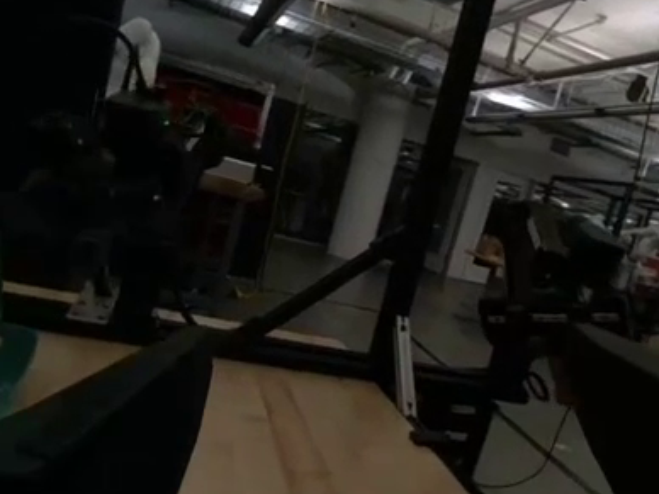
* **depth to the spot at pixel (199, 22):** 5.30 m
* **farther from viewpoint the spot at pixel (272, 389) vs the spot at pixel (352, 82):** The spot at pixel (352, 82)
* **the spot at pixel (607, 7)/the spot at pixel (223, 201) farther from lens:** The spot at pixel (607, 7)
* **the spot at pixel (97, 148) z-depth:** 0.56 m
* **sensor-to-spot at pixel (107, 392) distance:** 0.08 m
